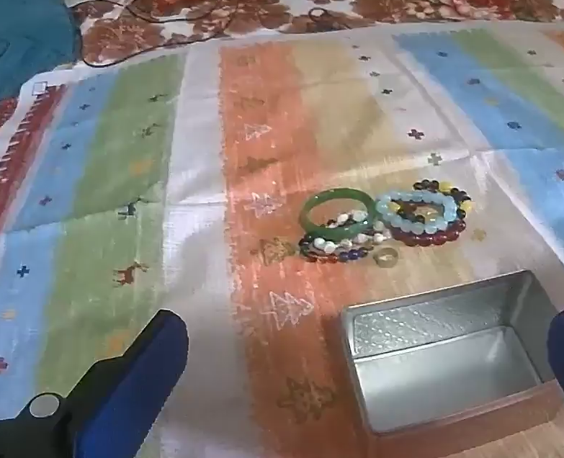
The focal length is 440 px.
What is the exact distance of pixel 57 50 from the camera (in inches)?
30.63

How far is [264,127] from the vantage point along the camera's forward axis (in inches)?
21.73

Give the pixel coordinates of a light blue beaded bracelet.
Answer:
(416,209)

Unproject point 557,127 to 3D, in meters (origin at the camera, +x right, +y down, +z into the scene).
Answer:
(0.363, -0.133, 0.496)

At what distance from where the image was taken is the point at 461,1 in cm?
82.6

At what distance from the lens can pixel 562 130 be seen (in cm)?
49.2

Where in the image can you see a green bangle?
(337, 209)

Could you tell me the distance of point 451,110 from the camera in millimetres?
541

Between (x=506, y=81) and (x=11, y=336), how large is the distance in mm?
728

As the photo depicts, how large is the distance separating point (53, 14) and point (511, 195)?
965 millimetres

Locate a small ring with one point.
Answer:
(386, 259)

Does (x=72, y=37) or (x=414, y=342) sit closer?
(x=414, y=342)

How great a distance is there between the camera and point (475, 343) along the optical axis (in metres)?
0.305

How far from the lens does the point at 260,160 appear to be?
1.653ft

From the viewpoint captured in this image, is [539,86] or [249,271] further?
[539,86]

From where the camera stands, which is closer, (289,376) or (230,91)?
(289,376)

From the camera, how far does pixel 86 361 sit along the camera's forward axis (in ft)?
1.094

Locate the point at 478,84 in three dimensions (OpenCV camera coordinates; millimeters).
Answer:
(291, -217, 591)

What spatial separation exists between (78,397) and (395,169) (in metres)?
0.431

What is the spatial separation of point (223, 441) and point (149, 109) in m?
0.481
